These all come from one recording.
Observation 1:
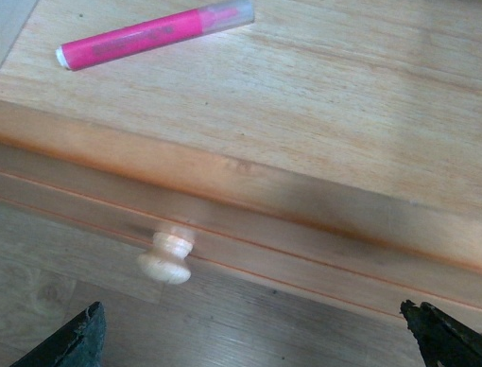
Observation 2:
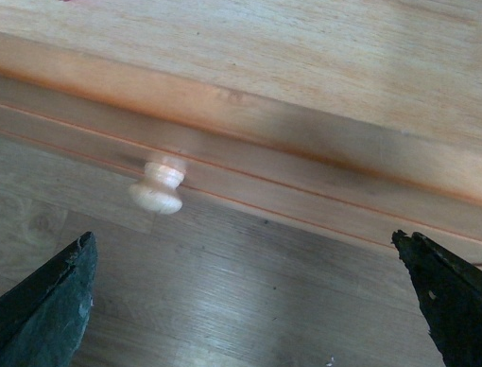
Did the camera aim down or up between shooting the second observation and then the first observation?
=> Up.
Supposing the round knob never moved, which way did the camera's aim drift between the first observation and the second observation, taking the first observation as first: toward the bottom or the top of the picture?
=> The bottom.
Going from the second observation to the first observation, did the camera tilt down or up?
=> Up.
